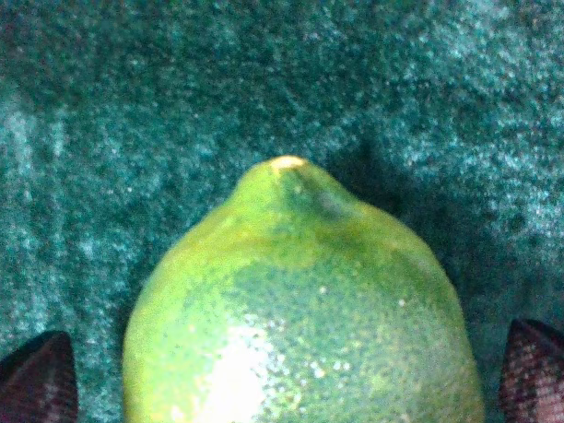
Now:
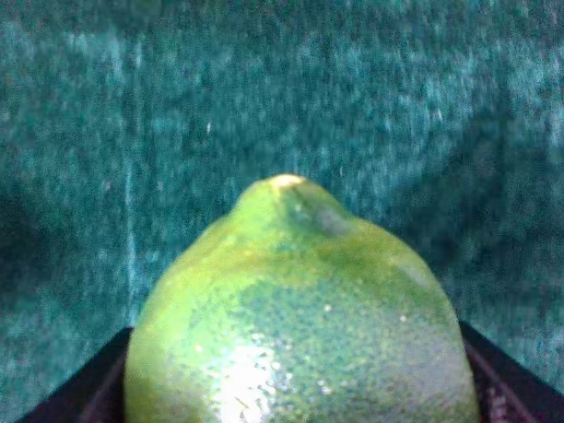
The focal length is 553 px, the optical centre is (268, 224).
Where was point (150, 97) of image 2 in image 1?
[76, 208]
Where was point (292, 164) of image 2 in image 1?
hidden
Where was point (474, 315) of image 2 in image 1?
out of view
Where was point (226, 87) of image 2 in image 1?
[200, 198]
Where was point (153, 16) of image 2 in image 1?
[81, 83]
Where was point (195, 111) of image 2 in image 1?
[150, 231]
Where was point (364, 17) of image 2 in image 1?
[433, 100]
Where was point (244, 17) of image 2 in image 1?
[233, 93]
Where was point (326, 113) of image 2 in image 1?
hidden
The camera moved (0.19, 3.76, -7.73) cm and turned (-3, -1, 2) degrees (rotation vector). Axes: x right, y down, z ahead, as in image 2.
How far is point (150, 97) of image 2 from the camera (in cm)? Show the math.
Match in image 1: (76, 208)
Lens distortion: small
Corrected for the turn = (76, 208) rotated by (3, 1, -2) degrees = (85, 186)
Disparity in y = 186 − 97 = 89 px
Pixels from centre = 186 − 224 = -38 px
Depth = (focal length × move down − pixels from centre × move ahead) ÷ disparity = (553 × 3.76 − (-38) × (-7.73)) ÷ 89 = (2079.28 − 293.74) ÷ 89 = 1785.54 ÷ 89 = 20.1 cm
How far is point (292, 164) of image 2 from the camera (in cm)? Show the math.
Match in image 1: hidden, so can't triangulate
Depth by eye ≈ 21.1 cm
